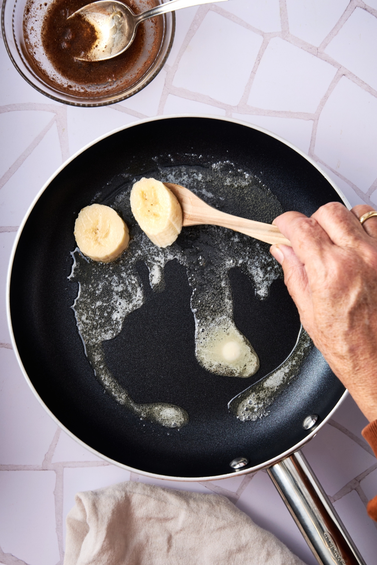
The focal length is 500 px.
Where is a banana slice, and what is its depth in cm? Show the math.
Position in the image: (157, 211)
Endpoints: (141, 179), (172, 243)
Apparent size = √((172 - 141)² + (243 - 179)²) = 71 px
True size ≈ 4.9 cm
Distance = focal length × true size / apparent size = 500 × 4.9 / 71 = 34.5 cm
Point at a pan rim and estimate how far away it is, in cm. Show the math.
Position in the image: (14, 342)
Endpoints: (152, 116), (169, 478)
Apparent size = √((169 - 152)² + (478 - 116)²) = 362 px
True size ≈ 24.6 cm
Distance = focal length × true size / apparent size = 500 × 24.6 / 362 = 34.0 cm
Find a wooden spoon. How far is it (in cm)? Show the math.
Position in the image: (222, 219)
Endpoints: (164, 184), (290, 245)
Apparent size = √((290 - 164)² + (245 - 184)²) = 140 px
True size ≈ 9.7 cm
Distance = focal length × true size / apparent size = 500 × 9.7 / 140 = 34.6 cm
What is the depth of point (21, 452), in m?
0.379
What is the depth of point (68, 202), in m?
0.370
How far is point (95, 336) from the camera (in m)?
0.370
